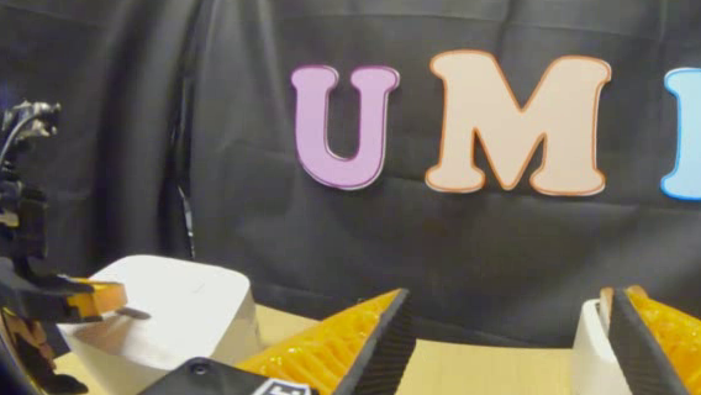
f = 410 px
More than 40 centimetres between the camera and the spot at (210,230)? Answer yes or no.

Yes.

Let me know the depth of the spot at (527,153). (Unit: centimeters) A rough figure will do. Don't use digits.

Seventy-three centimetres.

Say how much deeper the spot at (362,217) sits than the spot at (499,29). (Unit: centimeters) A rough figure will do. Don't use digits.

Eighteen centimetres.

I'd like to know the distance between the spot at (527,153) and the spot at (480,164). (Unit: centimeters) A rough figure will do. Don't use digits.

Ten centimetres.

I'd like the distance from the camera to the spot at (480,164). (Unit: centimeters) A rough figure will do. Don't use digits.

Seventy-eight centimetres.

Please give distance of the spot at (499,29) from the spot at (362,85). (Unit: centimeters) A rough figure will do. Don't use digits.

Thirty-three centimetres.

